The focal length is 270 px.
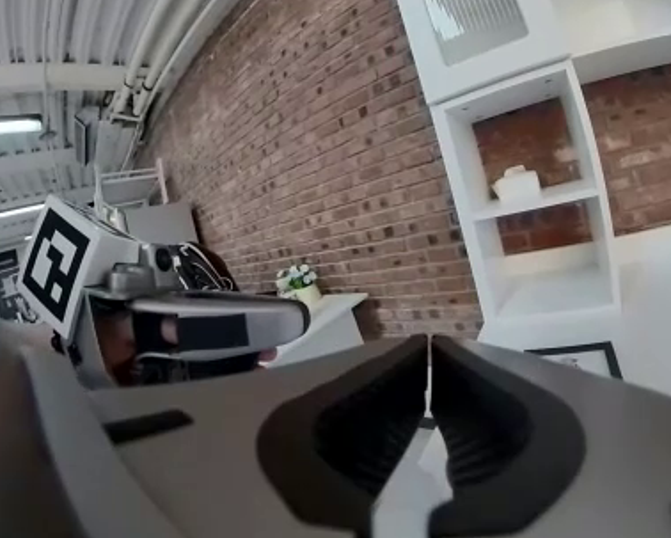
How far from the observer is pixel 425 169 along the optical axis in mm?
826

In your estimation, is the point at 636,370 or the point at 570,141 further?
the point at 570,141

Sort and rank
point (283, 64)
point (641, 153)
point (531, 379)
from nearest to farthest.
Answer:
point (531, 379) < point (641, 153) < point (283, 64)

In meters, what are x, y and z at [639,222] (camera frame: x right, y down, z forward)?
(0.822, -0.080, 0.424)

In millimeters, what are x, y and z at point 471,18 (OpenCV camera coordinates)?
(226, -477, 325)

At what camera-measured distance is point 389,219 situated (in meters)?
0.99

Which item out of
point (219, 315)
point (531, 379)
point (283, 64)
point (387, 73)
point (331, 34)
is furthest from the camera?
point (283, 64)

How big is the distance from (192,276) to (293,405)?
124.6 cm

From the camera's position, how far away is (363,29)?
31.04 inches

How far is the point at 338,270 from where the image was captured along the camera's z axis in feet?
4.17

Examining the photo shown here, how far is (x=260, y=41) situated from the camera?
1190 millimetres

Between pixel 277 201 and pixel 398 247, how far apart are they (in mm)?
728

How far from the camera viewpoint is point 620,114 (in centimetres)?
35.9

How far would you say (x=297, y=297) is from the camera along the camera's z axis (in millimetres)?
1279

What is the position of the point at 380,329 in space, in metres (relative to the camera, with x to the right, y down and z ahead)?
(0.194, 0.276, 1.229)

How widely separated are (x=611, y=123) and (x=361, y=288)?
44.10 inches

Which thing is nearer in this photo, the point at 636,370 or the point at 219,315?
the point at 219,315

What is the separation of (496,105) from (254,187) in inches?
53.37

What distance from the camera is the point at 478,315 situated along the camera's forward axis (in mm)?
888

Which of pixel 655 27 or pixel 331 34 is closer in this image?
pixel 655 27

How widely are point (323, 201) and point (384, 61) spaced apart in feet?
2.09

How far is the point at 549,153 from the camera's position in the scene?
53.8 cm

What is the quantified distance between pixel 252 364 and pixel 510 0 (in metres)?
0.66
